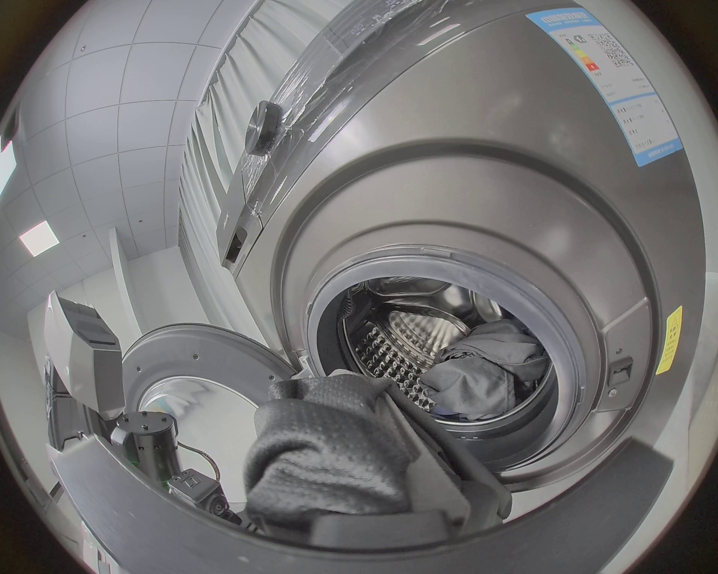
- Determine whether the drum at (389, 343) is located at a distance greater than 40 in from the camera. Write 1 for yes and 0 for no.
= 0
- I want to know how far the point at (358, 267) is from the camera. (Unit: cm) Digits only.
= 16
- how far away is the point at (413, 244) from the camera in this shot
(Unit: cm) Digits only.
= 13
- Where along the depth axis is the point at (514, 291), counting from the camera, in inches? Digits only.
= 4
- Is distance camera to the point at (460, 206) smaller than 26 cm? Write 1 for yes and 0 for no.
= 1
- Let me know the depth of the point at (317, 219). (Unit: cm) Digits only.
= 17
